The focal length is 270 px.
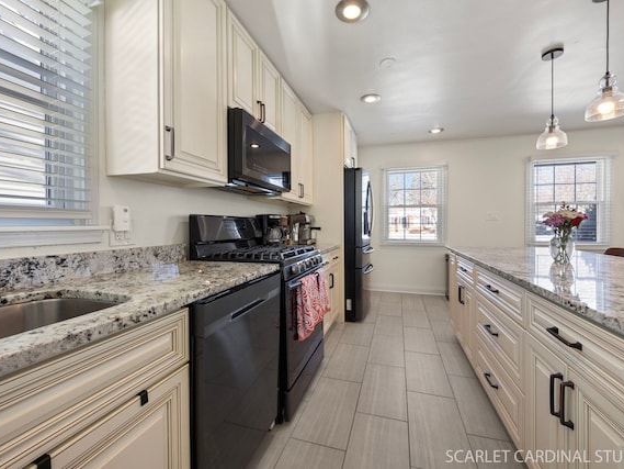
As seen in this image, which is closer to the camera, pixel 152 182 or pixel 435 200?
pixel 152 182

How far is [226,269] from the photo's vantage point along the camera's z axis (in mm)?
1329

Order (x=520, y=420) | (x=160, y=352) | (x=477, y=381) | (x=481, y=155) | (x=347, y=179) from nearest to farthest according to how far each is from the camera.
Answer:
1. (x=160, y=352)
2. (x=520, y=420)
3. (x=477, y=381)
4. (x=347, y=179)
5. (x=481, y=155)

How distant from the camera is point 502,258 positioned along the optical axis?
177cm

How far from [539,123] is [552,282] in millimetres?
3617

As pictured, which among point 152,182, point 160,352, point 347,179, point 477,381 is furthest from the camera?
point 347,179

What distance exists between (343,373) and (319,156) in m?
2.26

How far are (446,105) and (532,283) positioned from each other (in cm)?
268

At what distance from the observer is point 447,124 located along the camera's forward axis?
3.61m

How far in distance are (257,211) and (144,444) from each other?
2.03 meters

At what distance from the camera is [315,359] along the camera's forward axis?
1.96m

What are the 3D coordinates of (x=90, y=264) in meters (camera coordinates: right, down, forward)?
(-0.94, 0.13, 1.20)

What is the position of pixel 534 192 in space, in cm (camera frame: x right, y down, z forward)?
(332, -62, 395)

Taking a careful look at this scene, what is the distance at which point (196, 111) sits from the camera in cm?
141

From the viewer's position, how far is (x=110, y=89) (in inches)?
50.6

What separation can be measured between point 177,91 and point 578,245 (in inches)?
204

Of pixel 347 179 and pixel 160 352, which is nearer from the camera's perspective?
pixel 160 352

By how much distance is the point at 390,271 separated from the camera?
454 centimetres

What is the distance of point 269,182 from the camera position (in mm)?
1988

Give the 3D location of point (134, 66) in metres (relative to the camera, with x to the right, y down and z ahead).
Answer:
(-0.79, -0.75, 1.24)

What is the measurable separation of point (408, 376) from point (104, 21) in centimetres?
271

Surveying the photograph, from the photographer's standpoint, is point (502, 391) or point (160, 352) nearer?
point (160, 352)

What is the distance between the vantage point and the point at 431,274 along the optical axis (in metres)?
4.34
